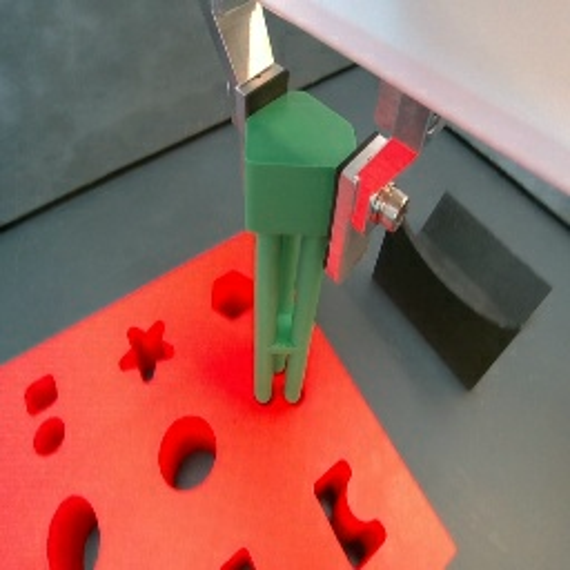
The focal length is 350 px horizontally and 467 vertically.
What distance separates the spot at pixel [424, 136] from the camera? 9.9 cm
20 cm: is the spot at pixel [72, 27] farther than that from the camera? Yes
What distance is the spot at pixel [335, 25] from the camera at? 7.6 cm
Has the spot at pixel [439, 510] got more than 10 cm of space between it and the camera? Yes
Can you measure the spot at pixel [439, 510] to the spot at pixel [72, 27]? 48.9 cm
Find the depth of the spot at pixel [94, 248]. 35.5 cm
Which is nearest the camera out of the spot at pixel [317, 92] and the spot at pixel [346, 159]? The spot at pixel [346, 159]
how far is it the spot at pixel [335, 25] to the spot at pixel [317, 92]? 47.6 cm
